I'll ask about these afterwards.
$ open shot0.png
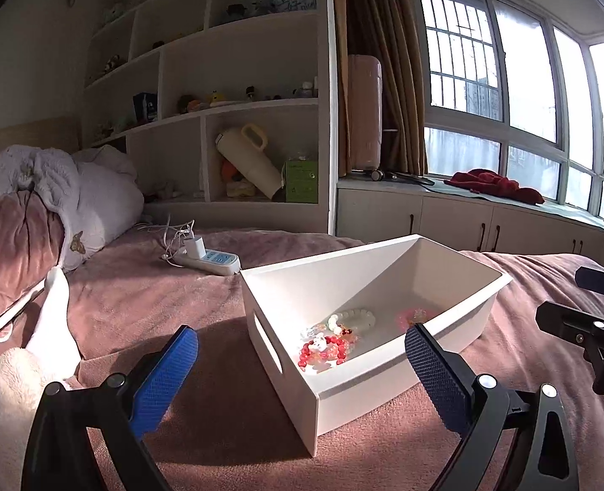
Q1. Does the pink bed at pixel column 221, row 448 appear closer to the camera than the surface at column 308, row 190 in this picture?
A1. Yes.

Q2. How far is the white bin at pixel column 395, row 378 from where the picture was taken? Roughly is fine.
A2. 20 cm.

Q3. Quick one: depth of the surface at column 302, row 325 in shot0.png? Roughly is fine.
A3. 34 cm.

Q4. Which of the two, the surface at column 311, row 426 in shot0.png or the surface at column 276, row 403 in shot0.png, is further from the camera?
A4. The surface at column 276, row 403 in shot0.png.

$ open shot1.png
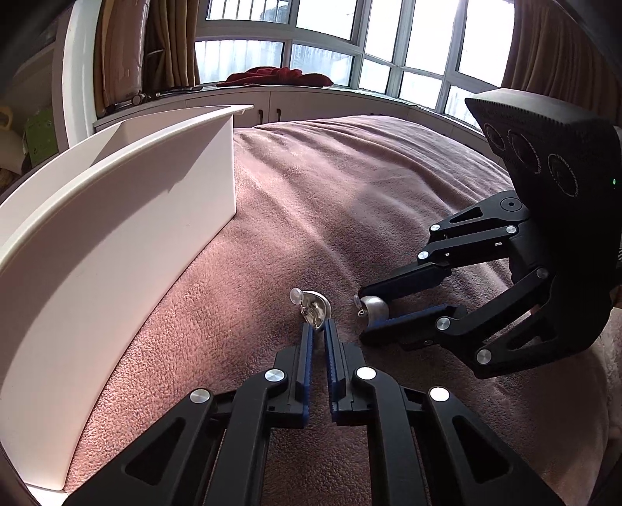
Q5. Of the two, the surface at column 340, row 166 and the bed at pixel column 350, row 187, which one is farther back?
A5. The surface at column 340, row 166.

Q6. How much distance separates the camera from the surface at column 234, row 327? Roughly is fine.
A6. 13 cm.

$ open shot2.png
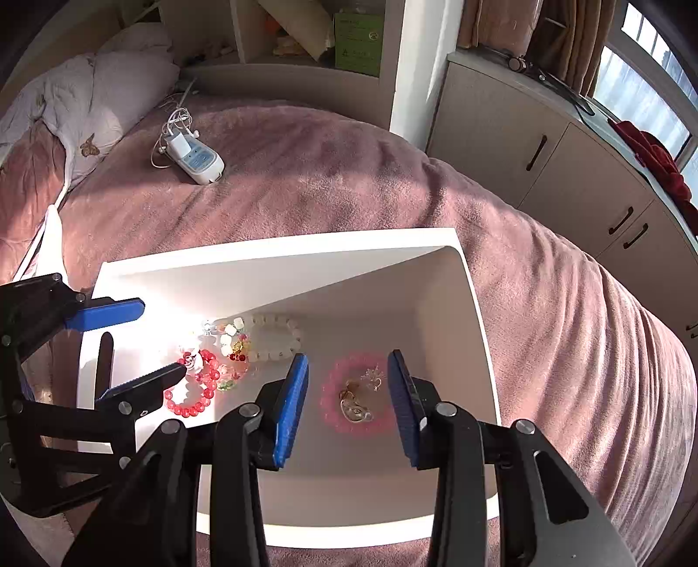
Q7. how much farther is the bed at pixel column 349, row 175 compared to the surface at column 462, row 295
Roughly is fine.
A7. 16 cm.

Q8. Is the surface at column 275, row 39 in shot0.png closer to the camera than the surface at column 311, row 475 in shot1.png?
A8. No.

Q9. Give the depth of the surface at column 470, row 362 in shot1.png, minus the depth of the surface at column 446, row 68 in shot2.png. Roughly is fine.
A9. -42 cm.

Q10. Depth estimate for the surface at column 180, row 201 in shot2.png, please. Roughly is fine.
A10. 32 cm.

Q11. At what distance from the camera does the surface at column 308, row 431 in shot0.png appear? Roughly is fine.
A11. 16 cm.

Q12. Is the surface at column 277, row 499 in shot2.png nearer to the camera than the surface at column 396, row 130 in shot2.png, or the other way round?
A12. The surface at column 277, row 499 in shot2.png.

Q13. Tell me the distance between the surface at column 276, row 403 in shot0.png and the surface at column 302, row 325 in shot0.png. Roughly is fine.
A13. 13 cm.

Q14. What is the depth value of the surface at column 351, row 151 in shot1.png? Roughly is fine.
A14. 32 cm.

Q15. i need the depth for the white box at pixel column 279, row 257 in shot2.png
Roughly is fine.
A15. 16 cm.

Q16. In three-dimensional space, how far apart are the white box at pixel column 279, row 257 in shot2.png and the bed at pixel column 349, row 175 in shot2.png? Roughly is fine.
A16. 20 cm.

